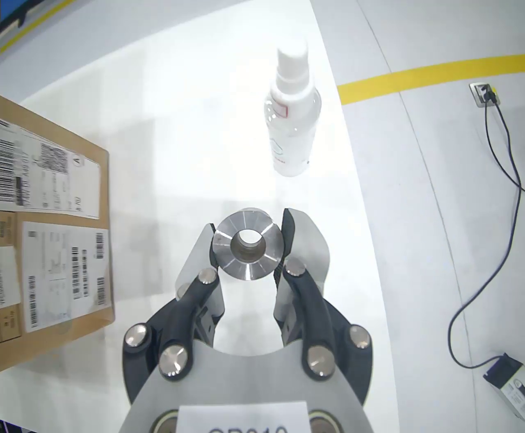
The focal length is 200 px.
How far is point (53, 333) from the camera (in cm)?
18.2
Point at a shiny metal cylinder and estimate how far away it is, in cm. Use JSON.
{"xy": [245, 260], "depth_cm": 10.3}
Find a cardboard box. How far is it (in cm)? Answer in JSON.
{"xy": [55, 263], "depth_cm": 19.0}
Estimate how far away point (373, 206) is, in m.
0.767
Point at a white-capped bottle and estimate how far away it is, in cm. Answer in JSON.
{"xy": [292, 104], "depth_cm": 11.4}
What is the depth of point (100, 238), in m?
0.249
